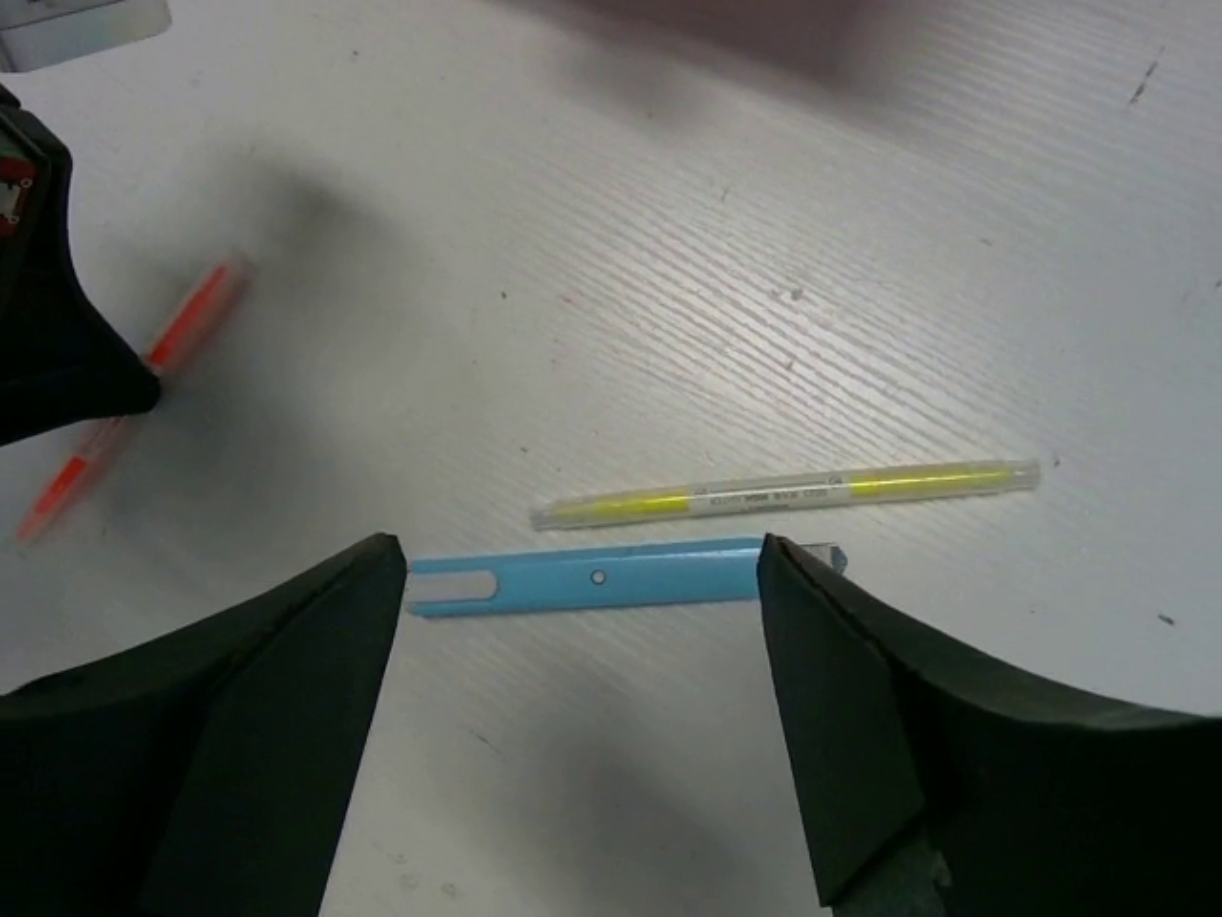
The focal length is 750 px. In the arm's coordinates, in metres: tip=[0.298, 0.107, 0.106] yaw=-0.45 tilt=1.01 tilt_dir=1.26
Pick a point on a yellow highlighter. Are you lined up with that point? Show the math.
Yellow highlighter: at (961, 478)
Going straight down, the gripper lands at: (651, 551)
Error right in the picture ≈ 0.091 m
Error up in the picture ≈ 0.022 m
Picture right, in the arm's axes = (cos(yaw), sin(yaw)) = (cos(-0.45), sin(-0.45)) = (0.900, -0.435)
Picture up, in the arm's axes = (-sin(yaw), cos(yaw)) = (0.435, 0.900)
Move = error right × picture right + error up × picture up = 0.091 × (0.900, -0.435) + 0.022 × (0.435, 0.900) = (0.091, -0.020) m
Target = tip + move = (0.298, 0.107) + (0.091, -0.020) = (0.389, 0.087) m
Length of the move = √(0.091² + (-0.020)²) = 0.093 m
Lined up (within 0.02 m)? 0.093 ≥ 0.02, so no
